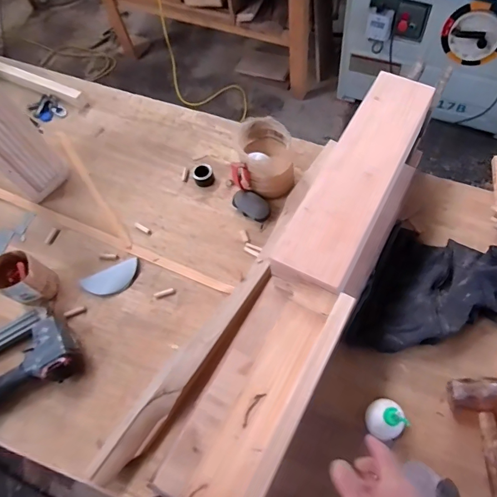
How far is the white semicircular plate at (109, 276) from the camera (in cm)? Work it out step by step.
Edges: (82, 288), (140, 262)
True span ≈ 13.0 cm
Span in the image = √((140 - 82)² + (288 - 262)²) = 64 px
Focal length ≈ 380 px
Distance = focal length · true span / span in the image = 380 · 13.0 / 64 = 77.2 cm
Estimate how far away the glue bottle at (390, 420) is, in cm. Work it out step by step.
Edges: (369, 404), (401, 434)
True span ≈ 7.3 cm
Span in the image = √((401 - 369)² + (434 - 404)²) = 44 px
Distance = focal length · true span / span in the image = 380 · 7.3 / 44 = 63.0 cm
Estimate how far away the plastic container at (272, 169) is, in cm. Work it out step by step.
Edges: (270, 137), (270, 199)
True span ≈ 13.8 cm
Span in the image = 199 - 137 = 62 px
Distance = focal length · true span / span in the image = 380 · 13.8 / 62 = 84.6 cm
